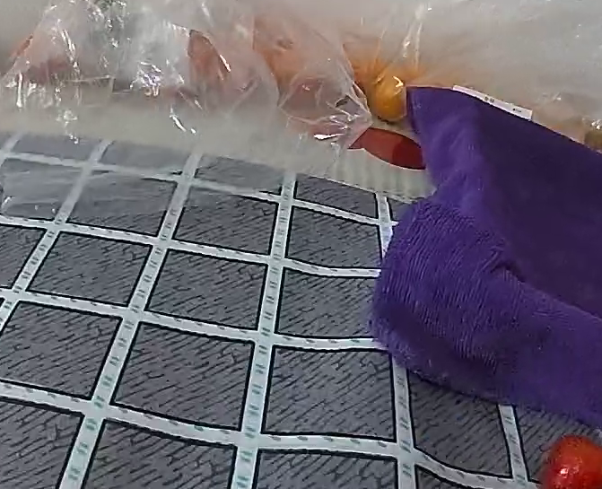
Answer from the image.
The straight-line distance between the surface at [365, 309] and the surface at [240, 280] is 4 centimeters.
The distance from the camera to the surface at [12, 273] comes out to 18 centimeters.
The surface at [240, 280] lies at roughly 19 centimeters from the camera.
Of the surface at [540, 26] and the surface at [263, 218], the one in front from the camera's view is the surface at [263, 218].
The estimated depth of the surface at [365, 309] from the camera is 19 centimeters.
